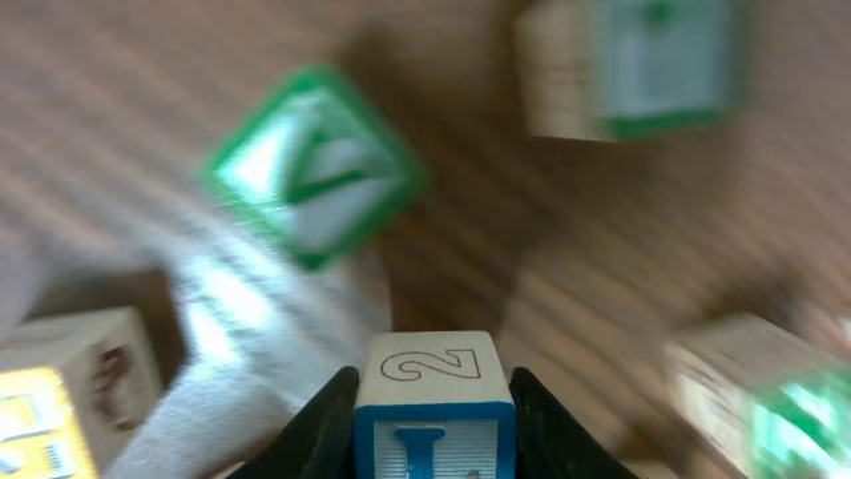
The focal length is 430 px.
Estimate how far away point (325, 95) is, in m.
0.079
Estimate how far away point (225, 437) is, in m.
0.128
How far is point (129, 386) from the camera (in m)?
0.108
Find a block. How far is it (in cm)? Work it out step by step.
Location: (435, 414)
Edge pixels: (357, 405), (513, 405)
Size in the image = 513 − 357 = 156 px
True size ≈ 2.7 cm
Distance = focal length × true size / size in the image = 430 × 2.7 / 156 = 7.4 cm
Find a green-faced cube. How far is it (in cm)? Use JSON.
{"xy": [314, 174], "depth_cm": 8.2}
